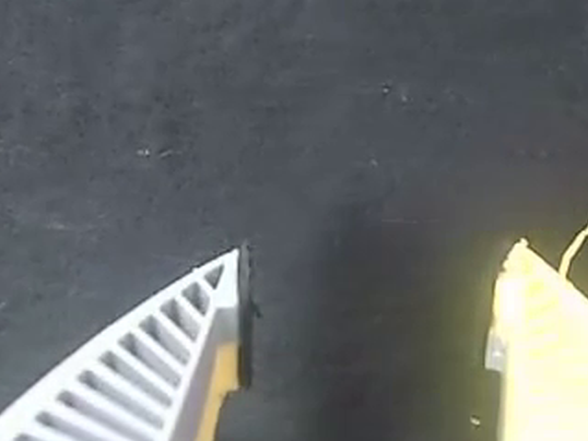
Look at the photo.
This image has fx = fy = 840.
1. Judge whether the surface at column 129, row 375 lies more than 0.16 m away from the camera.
No.
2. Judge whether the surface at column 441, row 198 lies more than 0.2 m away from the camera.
No.
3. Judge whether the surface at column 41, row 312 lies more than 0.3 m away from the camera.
No.
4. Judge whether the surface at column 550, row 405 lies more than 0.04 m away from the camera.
Yes.
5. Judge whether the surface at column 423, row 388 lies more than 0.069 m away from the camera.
Yes.
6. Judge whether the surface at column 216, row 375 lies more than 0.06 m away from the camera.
Yes.
